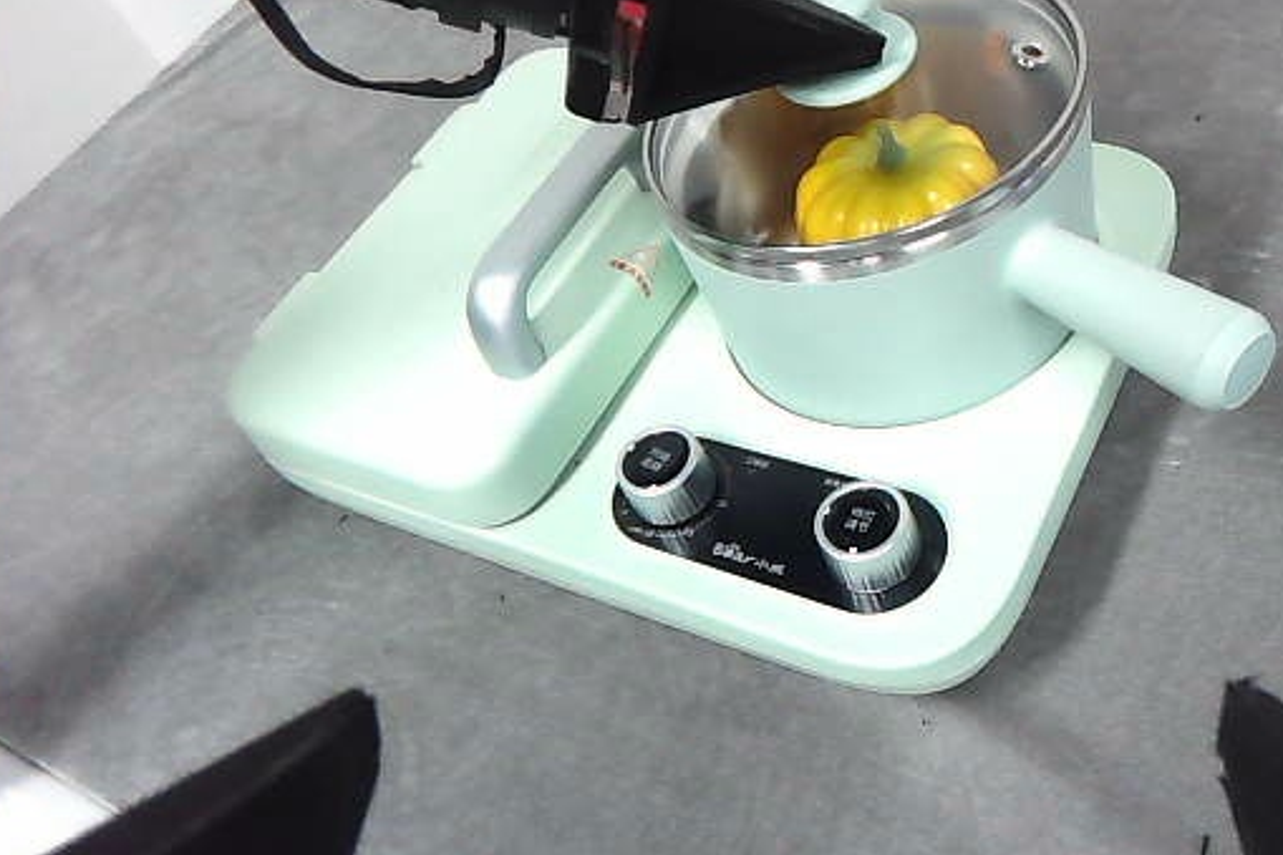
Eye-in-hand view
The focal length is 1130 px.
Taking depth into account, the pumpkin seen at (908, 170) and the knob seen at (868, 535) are 6 inches apart.
